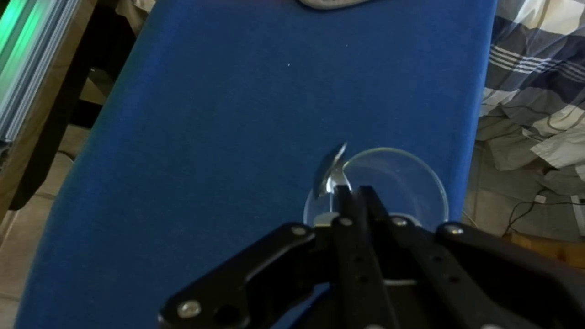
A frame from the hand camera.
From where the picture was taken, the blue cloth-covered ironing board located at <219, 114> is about 30.1 centimeters away.
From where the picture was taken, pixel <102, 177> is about 27.2 centimeters away.
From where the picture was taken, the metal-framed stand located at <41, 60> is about 36.0 centimeters away.
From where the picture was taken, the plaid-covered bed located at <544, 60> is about 73.7 centimeters away.
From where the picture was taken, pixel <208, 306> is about 8.5 centimeters away.
